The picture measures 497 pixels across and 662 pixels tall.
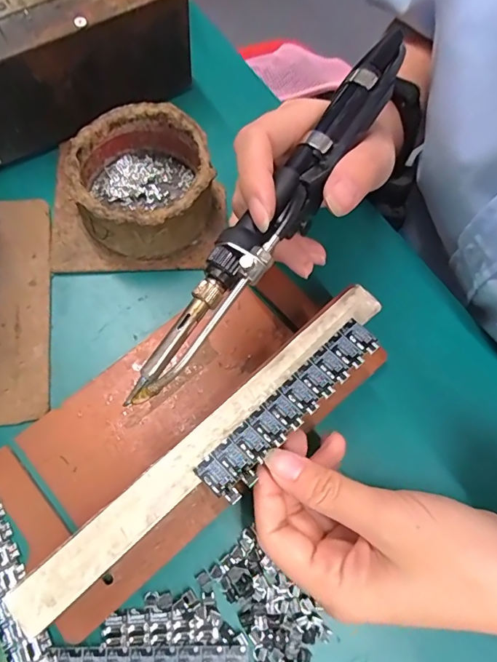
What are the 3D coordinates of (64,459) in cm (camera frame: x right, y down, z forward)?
(-9.7, 6.8, 22.5)

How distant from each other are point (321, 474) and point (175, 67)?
27.9 cm

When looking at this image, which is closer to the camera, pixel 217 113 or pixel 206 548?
pixel 206 548

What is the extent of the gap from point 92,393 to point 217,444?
3.22 inches

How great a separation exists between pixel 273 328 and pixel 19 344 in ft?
0.48

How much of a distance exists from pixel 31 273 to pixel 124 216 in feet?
0.24

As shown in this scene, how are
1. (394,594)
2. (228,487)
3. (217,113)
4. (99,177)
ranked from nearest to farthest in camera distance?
(394,594), (228,487), (99,177), (217,113)

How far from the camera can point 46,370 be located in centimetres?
24.5

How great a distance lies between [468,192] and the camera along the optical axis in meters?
0.24

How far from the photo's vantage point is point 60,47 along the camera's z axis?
253 mm

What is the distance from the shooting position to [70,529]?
21.1 cm

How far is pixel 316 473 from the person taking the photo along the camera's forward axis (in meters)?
0.19

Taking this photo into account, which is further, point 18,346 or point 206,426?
point 18,346

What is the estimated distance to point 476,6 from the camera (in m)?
0.23

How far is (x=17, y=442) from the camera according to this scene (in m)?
0.23

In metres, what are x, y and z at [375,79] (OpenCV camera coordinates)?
(0.057, -0.113, 0.215)

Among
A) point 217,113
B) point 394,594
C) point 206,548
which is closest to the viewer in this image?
point 394,594

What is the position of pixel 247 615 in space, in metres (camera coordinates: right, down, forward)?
(-0.001, 0.138, 0.208)

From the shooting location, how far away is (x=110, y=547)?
18.4 centimetres

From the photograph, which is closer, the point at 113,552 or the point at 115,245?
the point at 113,552

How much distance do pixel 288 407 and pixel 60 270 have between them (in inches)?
6.43

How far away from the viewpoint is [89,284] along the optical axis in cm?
27.0

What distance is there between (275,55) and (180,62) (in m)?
0.43
